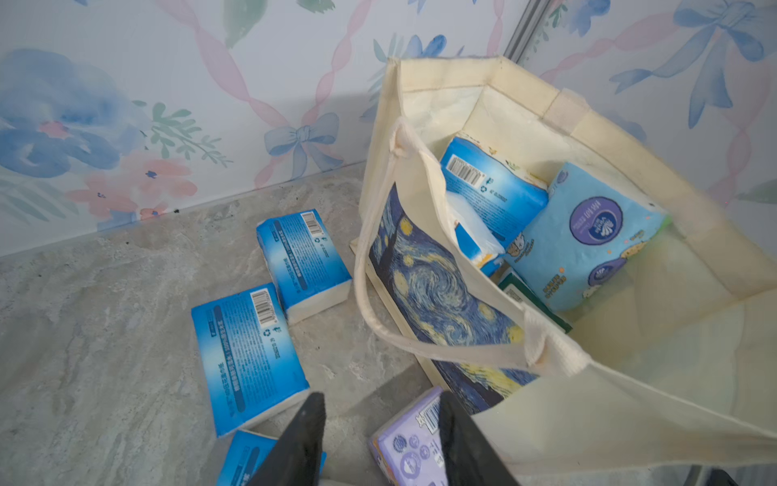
At its longest, the blue pack at pixel column 255, row 375 measures roughly 0.130 m.
The canvas bag at pixel column 692, row 316 sits 0.233 m from the camera.
